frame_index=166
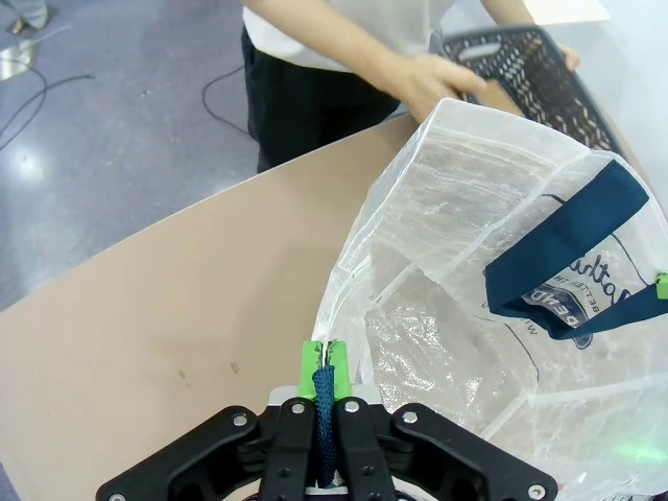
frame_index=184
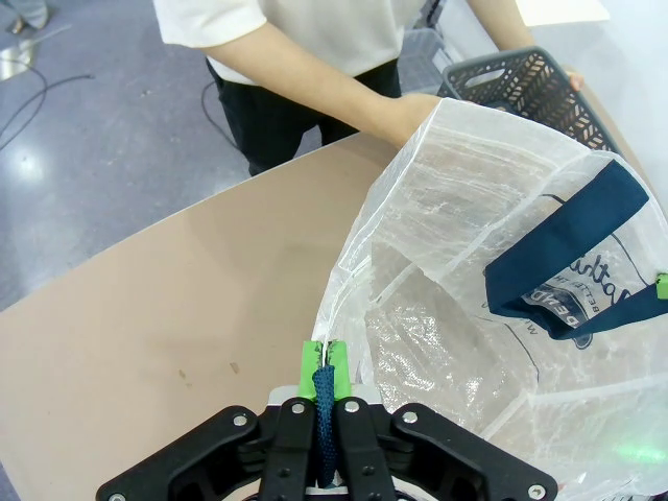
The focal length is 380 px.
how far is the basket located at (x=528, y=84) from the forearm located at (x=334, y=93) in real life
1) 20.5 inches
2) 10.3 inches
2
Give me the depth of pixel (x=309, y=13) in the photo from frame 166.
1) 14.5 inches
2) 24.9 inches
1
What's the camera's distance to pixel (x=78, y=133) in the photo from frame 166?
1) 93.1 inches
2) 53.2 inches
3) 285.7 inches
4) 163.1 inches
2
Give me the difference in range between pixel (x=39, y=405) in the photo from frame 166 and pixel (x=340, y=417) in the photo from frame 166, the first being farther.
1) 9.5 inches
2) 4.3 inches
1
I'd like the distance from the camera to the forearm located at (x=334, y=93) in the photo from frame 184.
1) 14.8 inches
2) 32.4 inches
1
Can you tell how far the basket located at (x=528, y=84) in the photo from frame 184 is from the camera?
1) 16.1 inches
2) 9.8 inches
1
